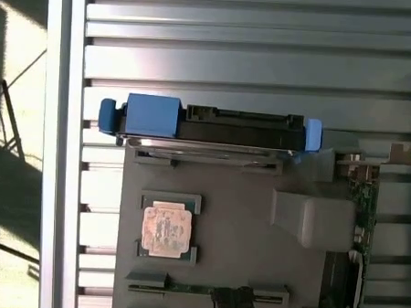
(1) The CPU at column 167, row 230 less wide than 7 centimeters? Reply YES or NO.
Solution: YES
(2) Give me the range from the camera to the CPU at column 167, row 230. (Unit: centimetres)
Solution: 32.2
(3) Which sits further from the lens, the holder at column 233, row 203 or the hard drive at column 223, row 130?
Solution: holder
